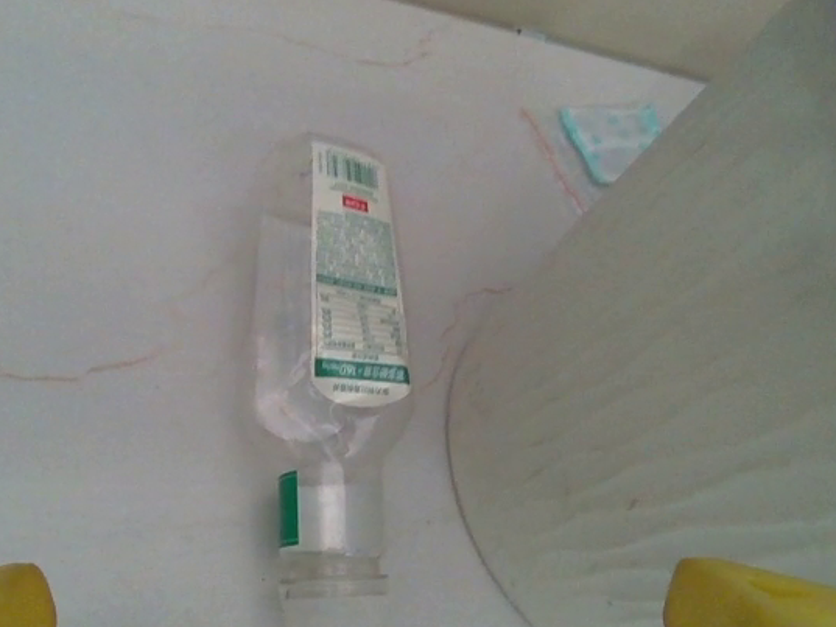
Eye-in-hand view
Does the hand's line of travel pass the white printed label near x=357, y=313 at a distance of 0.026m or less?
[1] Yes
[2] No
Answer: [1] Yes
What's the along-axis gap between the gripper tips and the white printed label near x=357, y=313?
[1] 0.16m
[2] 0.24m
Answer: [1] 0.16m
